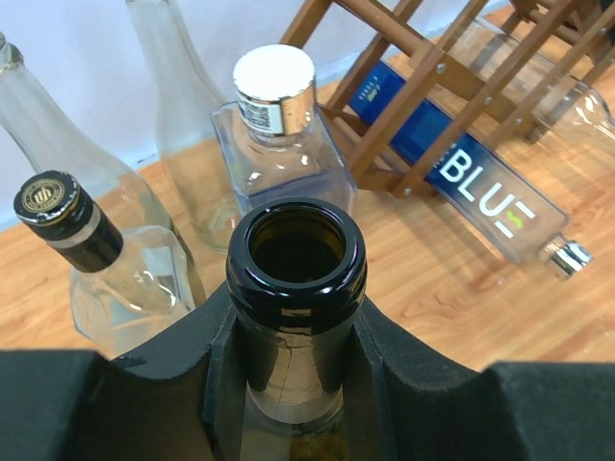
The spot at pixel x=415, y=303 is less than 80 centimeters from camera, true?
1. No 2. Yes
2. Yes
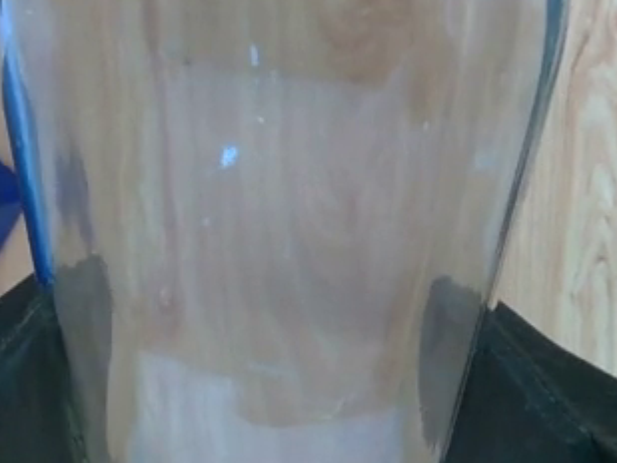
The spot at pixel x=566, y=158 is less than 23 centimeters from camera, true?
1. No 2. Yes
1. No
